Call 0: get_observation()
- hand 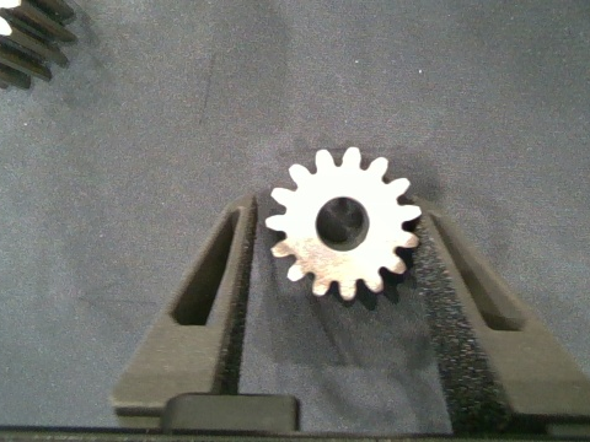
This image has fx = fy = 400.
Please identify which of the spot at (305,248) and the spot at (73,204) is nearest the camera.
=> the spot at (305,248)
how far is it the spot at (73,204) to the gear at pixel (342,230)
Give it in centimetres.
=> 9.3 cm
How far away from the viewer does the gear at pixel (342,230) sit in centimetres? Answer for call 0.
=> 12.9 cm
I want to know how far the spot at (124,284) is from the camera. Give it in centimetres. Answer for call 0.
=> 13.9 cm
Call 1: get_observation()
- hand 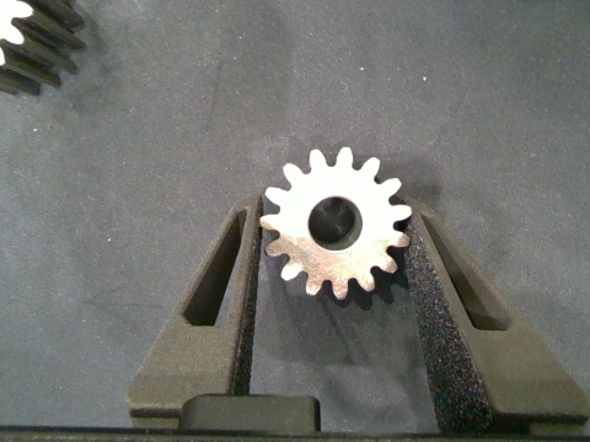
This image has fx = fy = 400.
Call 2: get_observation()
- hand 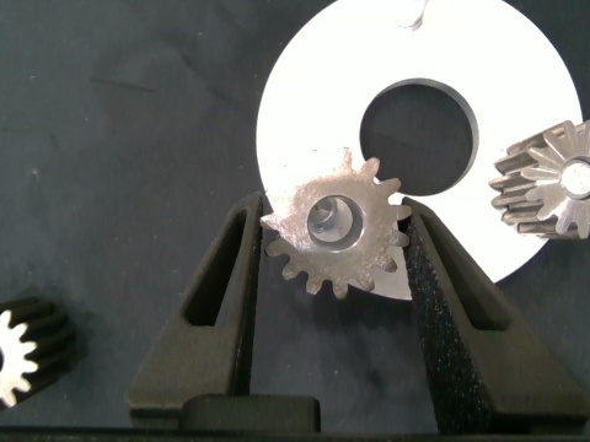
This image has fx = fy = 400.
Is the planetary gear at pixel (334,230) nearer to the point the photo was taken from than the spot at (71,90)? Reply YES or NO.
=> YES
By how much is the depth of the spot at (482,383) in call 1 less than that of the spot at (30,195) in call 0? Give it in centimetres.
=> 7.1 cm
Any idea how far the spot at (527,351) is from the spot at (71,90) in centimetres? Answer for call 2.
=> 19.8 cm
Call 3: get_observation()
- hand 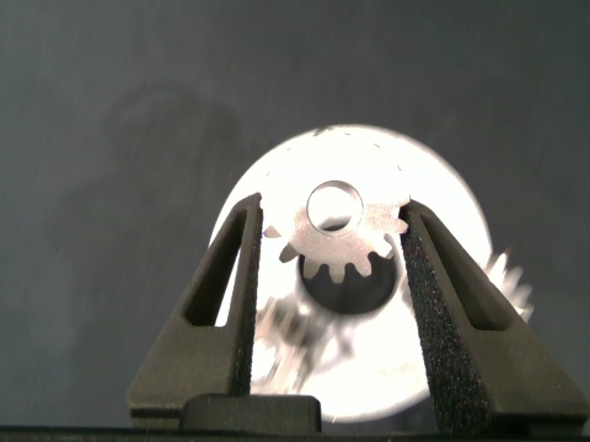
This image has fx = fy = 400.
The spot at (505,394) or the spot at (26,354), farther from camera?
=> the spot at (26,354)
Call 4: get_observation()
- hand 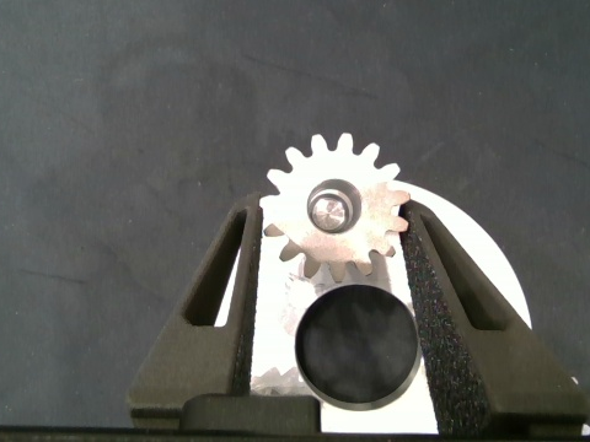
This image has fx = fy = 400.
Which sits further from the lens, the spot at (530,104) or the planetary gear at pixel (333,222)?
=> the spot at (530,104)
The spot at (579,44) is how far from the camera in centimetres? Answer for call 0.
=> 12.6 cm
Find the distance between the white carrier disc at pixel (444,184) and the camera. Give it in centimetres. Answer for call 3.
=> 19.1 cm
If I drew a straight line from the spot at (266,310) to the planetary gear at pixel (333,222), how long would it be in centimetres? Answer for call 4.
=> 6.2 cm
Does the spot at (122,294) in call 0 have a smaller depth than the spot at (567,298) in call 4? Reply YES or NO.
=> YES
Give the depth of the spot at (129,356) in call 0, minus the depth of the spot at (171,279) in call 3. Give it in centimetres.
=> -6.4 cm
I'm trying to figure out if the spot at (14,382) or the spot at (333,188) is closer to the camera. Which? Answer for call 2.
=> the spot at (333,188)
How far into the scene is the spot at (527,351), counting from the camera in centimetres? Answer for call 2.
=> 7.2 cm
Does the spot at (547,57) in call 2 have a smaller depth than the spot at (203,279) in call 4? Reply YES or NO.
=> NO
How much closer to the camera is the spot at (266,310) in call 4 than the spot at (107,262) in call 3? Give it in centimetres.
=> 4.9 cm
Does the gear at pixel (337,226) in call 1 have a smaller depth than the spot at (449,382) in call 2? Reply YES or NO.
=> NO
